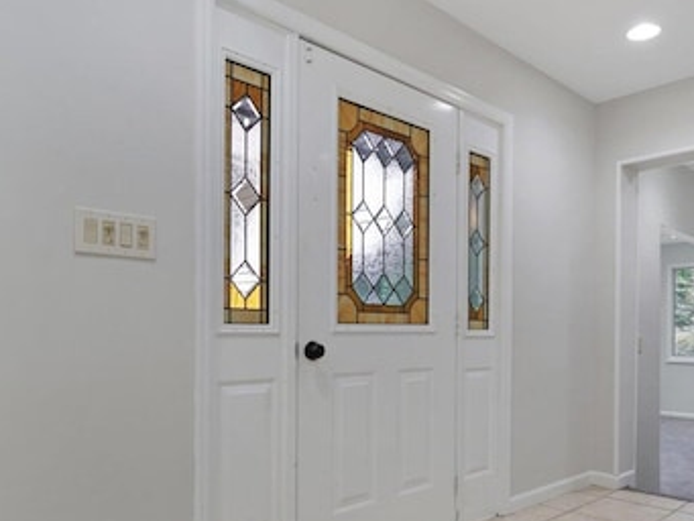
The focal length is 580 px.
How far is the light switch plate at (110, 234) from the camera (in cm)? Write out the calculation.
Endpoints: (74, 230), (155, 237)
Real span ≈ 23.7 cm
Span in pixels = √((155 − 74)² + (237 − 230)²) = 81 px
Depth = focal length × real span ÷ span in pixels = 580 × 23.7 ÷ 81 = 169.7 cm
